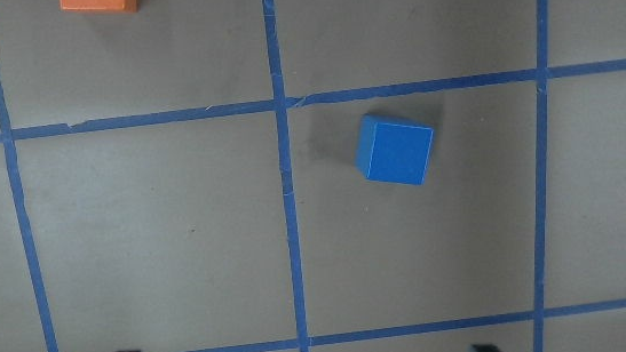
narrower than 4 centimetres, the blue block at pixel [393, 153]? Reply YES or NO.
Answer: NO.
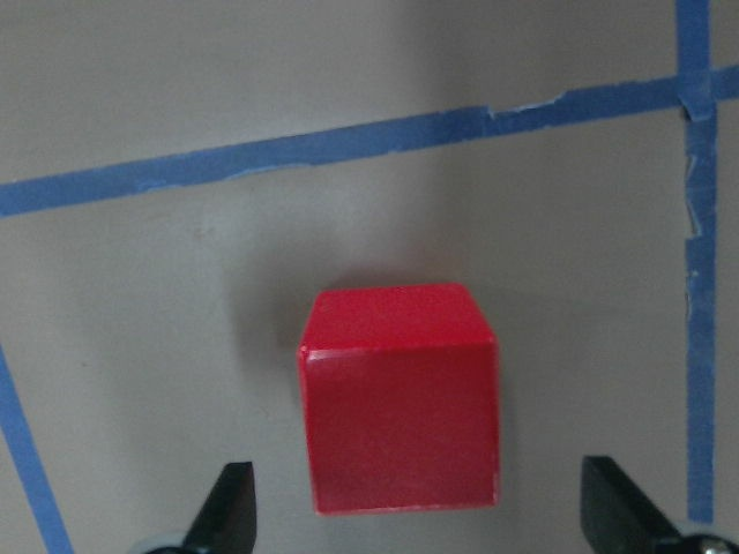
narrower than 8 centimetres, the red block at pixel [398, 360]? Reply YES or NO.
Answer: YES.
